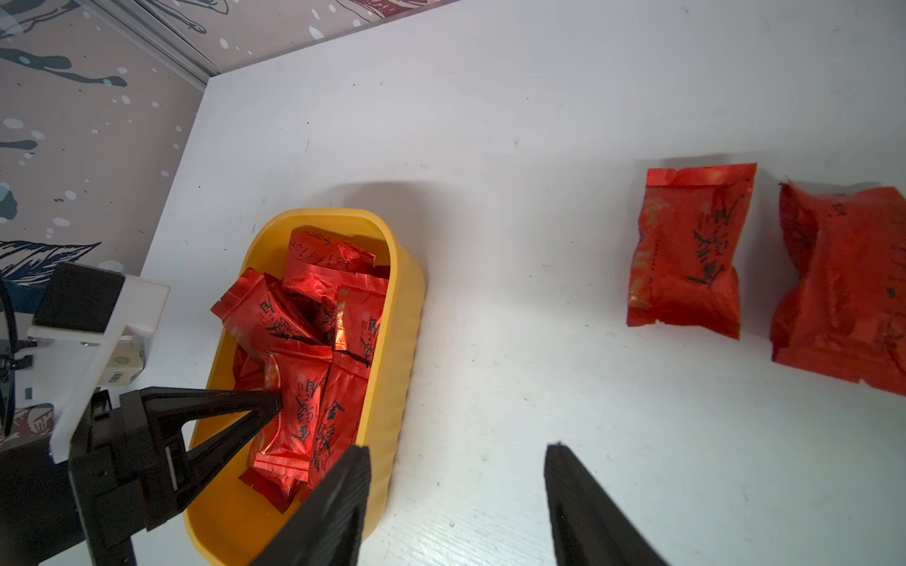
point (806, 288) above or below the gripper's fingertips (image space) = above
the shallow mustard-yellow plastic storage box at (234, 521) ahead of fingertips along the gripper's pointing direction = 74 millimetres
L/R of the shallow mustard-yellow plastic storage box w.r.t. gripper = left
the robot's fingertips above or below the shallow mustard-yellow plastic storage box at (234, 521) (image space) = above
